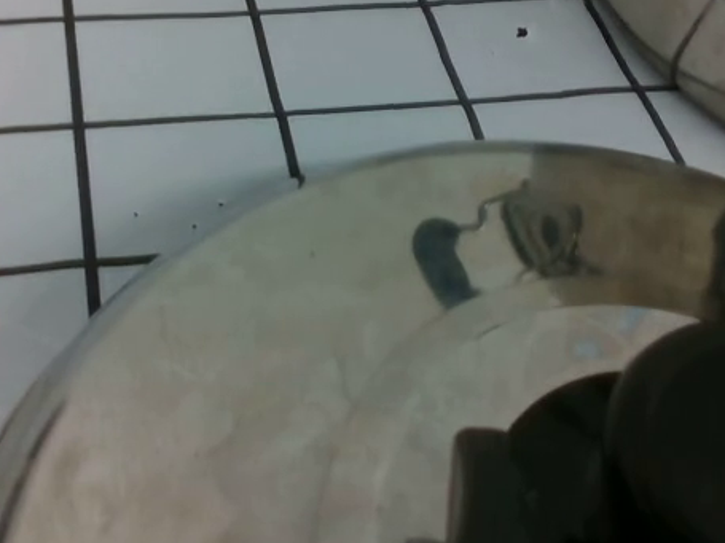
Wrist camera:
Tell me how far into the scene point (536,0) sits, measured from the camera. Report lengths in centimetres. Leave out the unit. 29.5
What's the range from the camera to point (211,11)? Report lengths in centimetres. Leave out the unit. 27.1
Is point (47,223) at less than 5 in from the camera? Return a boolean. false
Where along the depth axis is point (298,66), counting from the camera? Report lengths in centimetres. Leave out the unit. 26.0
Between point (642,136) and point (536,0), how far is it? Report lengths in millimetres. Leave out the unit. 63
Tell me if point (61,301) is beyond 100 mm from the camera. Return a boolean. true
